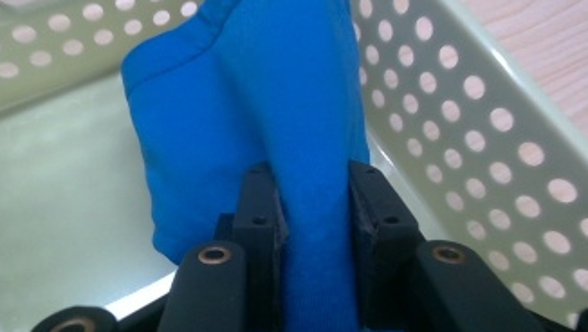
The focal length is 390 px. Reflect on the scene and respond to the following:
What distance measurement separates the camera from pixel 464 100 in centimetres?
15.3

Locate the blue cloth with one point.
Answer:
(269, 87)

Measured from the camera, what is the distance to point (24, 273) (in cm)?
15.5

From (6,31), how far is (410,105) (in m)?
0.176

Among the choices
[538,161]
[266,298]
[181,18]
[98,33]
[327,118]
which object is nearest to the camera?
[266,298]

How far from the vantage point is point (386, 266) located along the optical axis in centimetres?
7.7

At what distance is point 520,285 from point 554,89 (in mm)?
142

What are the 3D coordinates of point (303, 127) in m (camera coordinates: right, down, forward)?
(0.002, -0.010, 0.097)

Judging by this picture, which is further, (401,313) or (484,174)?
(484,174)

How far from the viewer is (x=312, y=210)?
0.091 m

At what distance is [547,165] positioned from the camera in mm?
135

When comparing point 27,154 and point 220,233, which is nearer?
point 220,233

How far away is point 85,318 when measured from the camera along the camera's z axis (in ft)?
0.188

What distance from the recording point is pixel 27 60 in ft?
0.557

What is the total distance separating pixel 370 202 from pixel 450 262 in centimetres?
2.0

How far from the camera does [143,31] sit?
0.193m

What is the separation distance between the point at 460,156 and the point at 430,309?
0.115 meters

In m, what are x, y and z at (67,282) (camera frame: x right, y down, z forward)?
(-0.095, 0.049, 0.157)
